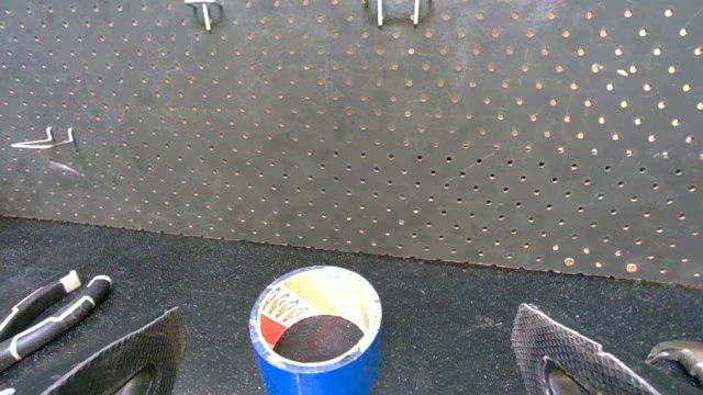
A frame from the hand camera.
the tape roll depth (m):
0.297
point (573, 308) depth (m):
0.302
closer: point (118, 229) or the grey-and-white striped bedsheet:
not visible
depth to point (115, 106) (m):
0.375
